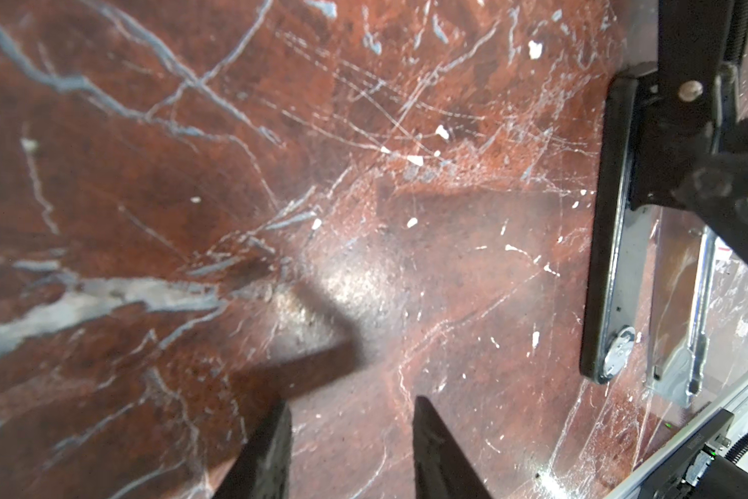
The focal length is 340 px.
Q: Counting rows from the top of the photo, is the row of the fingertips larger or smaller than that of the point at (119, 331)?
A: The row number is larger for the fingertips.
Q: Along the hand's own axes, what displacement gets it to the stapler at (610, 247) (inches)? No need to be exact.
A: The stapler at (610, 247) is 5 in to the right, 0 in up and 3 in forward.
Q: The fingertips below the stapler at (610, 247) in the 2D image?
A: Yes.
